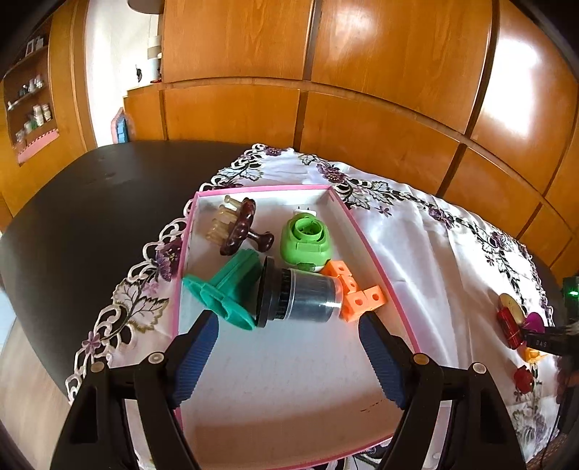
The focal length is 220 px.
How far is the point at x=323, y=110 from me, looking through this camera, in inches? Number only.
16.1
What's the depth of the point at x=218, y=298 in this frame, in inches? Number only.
6.5
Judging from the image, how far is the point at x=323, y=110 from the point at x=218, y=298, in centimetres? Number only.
44.2
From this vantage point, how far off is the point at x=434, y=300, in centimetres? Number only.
22.9
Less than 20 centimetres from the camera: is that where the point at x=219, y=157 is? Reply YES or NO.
NO.
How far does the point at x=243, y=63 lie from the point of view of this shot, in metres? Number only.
0.354
